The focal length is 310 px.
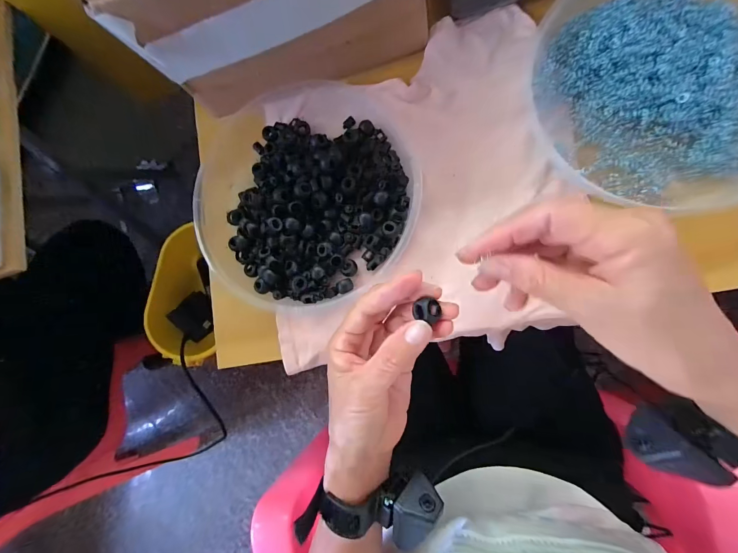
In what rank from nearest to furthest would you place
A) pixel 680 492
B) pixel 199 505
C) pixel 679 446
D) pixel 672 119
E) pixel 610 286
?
1. pixel 610 286
2. pixel 679 446
3. pixel 672 119
4. pixel 680 492
5. pixel 199 505

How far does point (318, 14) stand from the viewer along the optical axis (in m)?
0.31

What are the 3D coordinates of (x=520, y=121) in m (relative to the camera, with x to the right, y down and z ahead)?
(0.149, -0.152, 0.306)

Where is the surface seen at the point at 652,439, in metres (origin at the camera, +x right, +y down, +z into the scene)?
(0.177, 0.102, 0.195)

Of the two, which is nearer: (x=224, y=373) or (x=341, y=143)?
(x=341, y=143)

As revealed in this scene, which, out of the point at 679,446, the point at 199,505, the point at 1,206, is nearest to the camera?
the point at 679,446

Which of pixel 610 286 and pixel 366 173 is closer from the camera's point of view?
pixel 610 286

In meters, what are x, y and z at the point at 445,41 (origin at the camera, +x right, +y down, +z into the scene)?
(0.082, -0.251, 0.333)

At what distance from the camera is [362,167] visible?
0.32 m

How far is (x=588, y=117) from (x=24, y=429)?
2.841ft

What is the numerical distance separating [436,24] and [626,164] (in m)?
0.24

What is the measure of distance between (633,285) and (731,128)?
25.5 cm

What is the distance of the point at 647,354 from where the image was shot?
15.5 centimetres

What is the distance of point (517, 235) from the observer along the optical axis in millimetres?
169

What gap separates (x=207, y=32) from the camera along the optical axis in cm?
27.6

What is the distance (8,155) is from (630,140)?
0.79 meters

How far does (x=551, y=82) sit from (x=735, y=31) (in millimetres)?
145

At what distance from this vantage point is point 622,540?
0.25 m

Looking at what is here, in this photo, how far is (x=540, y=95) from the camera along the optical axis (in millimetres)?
301

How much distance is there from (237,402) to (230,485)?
8.35 inches

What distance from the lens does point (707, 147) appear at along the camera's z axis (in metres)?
0.27

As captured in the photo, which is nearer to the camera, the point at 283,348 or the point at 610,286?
the point at 610,286

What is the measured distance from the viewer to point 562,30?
29.7 cm
